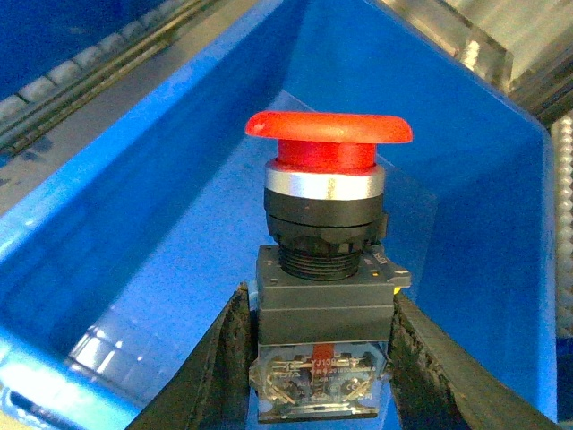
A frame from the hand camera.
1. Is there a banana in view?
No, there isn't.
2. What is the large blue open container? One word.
Box
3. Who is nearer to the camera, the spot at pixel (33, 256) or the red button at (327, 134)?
the red button at (327, 134)
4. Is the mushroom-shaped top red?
Yes, the mushroom-shaped top is red.
